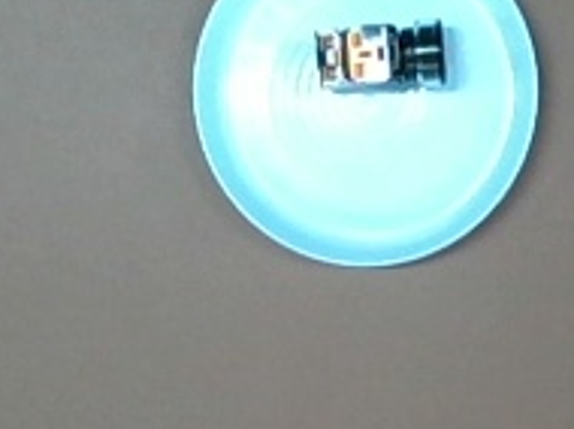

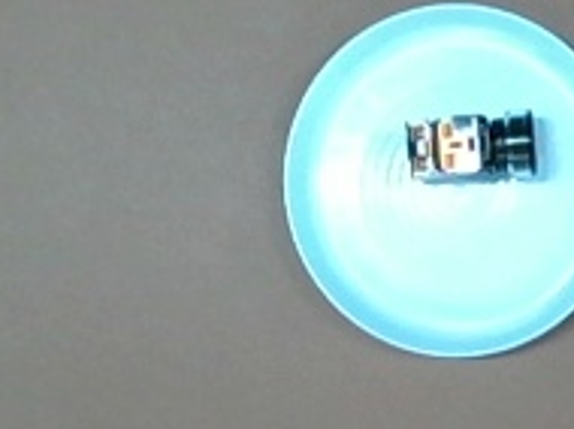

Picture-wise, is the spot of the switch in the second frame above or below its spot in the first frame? below
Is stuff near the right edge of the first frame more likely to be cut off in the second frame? yes
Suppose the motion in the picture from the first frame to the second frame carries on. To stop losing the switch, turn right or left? right
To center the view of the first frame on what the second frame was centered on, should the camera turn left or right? left
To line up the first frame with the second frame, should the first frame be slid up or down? down
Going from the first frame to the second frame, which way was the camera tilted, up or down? up
